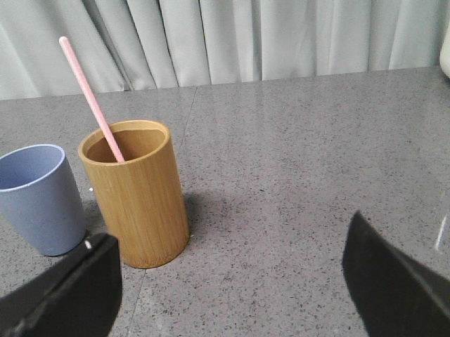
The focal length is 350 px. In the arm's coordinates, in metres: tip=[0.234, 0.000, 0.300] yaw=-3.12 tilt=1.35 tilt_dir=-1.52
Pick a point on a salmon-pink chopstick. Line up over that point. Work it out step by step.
Salmon-pink chopstick: pixel (92, 100)
Spot straight below the gripper: below the image
Error right in the image ≈ -0.131 m
Error up in the image ≈ 0.226 m
Image right, in the arm's axes = (cos(yaw), sin(yaw)) = (cos(-3.12), sin(-3.12)) = (-1.000, -0.022)
Image up, in the arm's axes = (-sin(yaw), cos(yaw)) = (0.022, -1.000)
Move = error right * image right + error up * image up = -0.131 * (-1.000, -0.022) + 0.226 * (0.022, -1.000) = (0.136, -0.223) m
Goal = tip + move = (0.234, 0.000) + (0.136, -0.223) = (0.370, -0.223) m
Distance to move = sqrt(0.136^2 + (-0.223)^2) = 0.261 m
Lined up already (within 0.02 m)? 0.261 >= 0.02, so no
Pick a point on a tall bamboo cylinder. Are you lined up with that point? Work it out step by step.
Tall bamboo cylinder: pixel (137, 193)
Spot straight below the gripper: below the image
Error right in the image ≈ -0.091 m
Error up in the image ≈ 0.156 m
Image right, in the arm's axes = (cos(yaw), sin(yaw)) = (cos(-3.12), sin(-3.12)) = (-1.000, -0.022)
Image up, in the arm's axes = (-sin(yaw), cos(yaw)) = (0.022, -1.000)
Move = error right * image right + error up * image up = -0.091 * (-1.000, -0.022) + 0.156 * (0.022, -1.000) = (0.094, -0.154) m
Goal = tip + move = (0.234, 0.000) + (0.094, -0.154) = (0.328, -0.154) m
Distance to move = sqrt(0.094^2 + (-0.154)^2) = 0.180 m
Lined up (within 0.02 m)? 0.180 >= 0.02, so no
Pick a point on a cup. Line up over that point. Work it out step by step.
Cup: pixel (39, 196)
Spot straight below the gripper: below the image
Error right in the image ≈ -0.189 m
Error up in the image ≈ 0.174 m
Image right, in the arm's axes = (cos(yaw), sin(yaw)) = (cos(-3.12), sin(-3.12)) = (-1.000, -0.022)
Image up, in the arm's axes = (-sin(yaw), cos(yaw)) = (0.022, -1.000)
Move = error right * image right + error up * image up = -0.189 * (-1.000, -0.022) + 0.174 * (0.022, -1.000) = (0.193, -0.170) m
Goal = tip + move = (0.234, 0.000) + (0.193, -0.170) = (0.427, -0.170) m
Distance to move = sqrt(0.193^2 + (-0.170)^2) = 0.257 m
Lined up already (within 0.02 m)? 0.257 >= 0.02, so no
